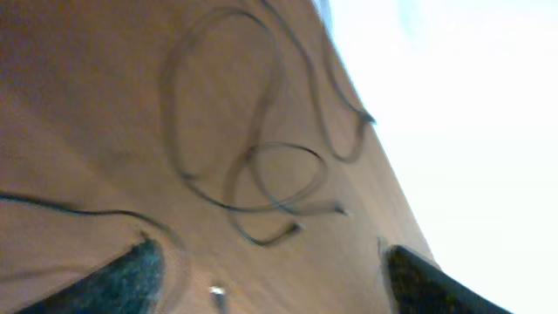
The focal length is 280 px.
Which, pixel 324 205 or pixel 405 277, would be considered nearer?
pixel 405 277

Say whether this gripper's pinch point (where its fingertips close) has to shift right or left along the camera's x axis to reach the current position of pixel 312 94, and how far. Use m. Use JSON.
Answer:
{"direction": "right", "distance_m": 0.055}

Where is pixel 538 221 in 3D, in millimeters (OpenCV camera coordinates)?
(515, 128, 557)

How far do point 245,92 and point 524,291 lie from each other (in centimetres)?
87.2

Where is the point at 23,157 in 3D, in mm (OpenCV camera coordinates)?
(-191, 0, 208)

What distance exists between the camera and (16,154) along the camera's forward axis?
0.205 metres

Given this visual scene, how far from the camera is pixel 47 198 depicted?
21.6 cm

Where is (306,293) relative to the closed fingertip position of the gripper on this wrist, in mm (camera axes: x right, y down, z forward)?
(41, 167, 322)

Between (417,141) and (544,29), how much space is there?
0.257m

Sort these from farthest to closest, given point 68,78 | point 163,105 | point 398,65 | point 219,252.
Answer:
point 398,65
point 219,252
point 163,105
point 68,78

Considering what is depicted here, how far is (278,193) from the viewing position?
0.392m

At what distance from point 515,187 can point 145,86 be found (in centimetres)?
64.4

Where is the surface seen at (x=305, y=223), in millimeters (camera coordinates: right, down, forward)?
(39, 99, 427)

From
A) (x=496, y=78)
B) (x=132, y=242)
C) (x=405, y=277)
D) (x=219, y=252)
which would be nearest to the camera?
(x=405, y=277)

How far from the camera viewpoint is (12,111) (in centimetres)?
20.6

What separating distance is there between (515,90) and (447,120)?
0.350ft

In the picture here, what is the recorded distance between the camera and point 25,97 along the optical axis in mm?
211

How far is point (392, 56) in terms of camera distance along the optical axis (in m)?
0.475

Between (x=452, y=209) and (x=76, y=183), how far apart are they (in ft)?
2.328

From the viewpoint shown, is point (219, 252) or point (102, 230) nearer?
point (102, 230)

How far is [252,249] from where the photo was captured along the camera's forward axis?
35.2 cm

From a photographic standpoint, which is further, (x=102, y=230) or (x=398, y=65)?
(x=398, y=65)

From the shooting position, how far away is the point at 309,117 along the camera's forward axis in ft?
1.484

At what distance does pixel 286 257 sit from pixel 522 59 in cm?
42.8

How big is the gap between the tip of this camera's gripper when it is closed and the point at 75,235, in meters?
0.213

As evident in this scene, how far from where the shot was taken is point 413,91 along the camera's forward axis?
0.498m

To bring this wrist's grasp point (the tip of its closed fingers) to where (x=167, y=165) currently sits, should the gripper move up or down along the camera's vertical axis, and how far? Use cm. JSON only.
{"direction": "up", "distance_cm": 2.6}
